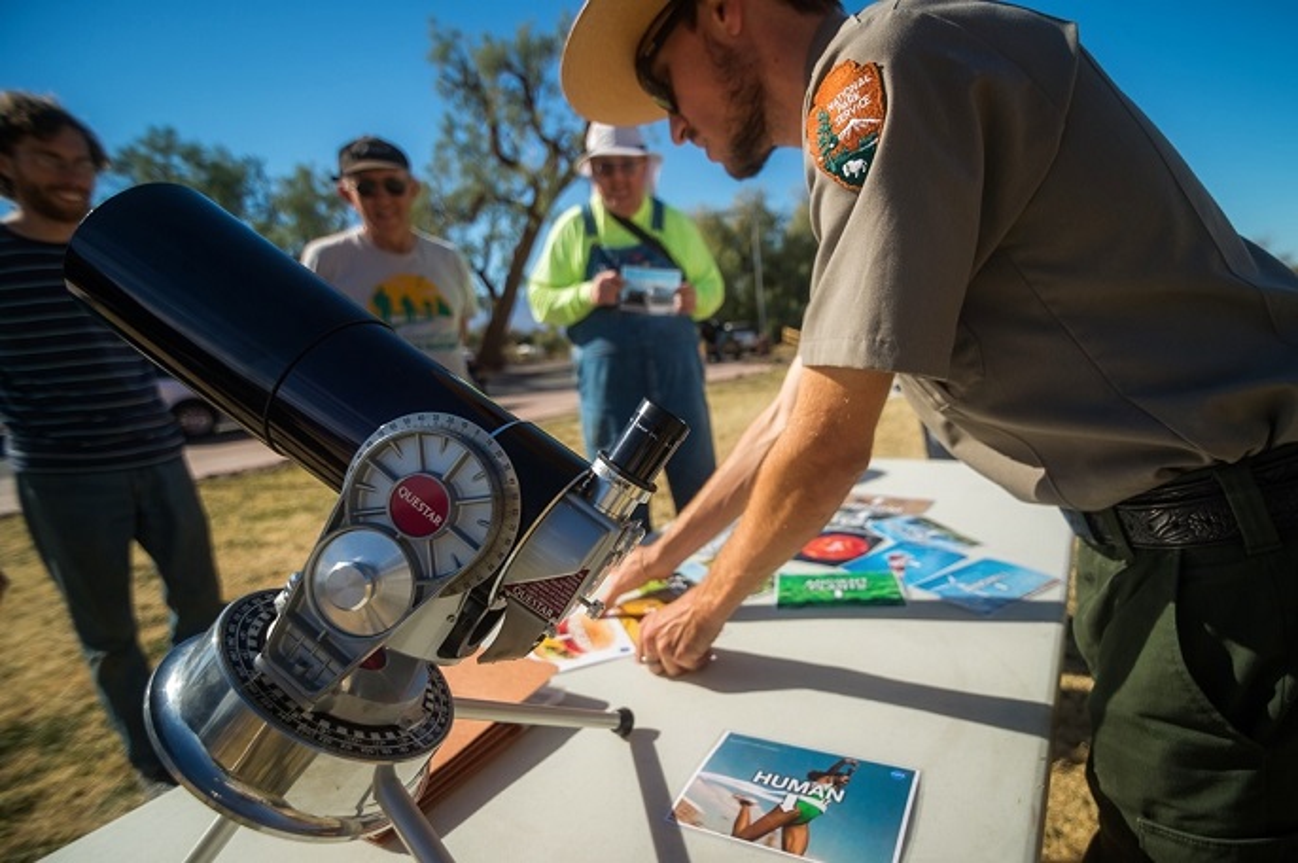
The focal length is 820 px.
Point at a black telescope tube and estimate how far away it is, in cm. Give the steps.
Location: (277, 339)
Opposite edges: (76, 233), (561, 491)
Apparent size = sqrt((561 - 76)^2 + (491 - 233)^2) = 549 px
Physical size ≈ 29.8 cm
Distance from the camera = focal length * physical size / apparent size = 820 * 29.8 / 549 = 44.5 cm
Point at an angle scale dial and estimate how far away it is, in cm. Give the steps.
Location: (438, 494)
Opposite edges: (369, 438), (508, 555)
Apparent size = sqrt((508 - 369)^2 + (555 - 438)^2) = 182 px
Physical size ≈ 8.8 cm
Distance from the camera = focal length * physical size / apparent size = 820 * 8.8 / 182 = 39.6 cm
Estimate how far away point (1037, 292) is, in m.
0.537
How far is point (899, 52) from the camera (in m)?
0.488
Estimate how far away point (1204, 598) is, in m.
0.560
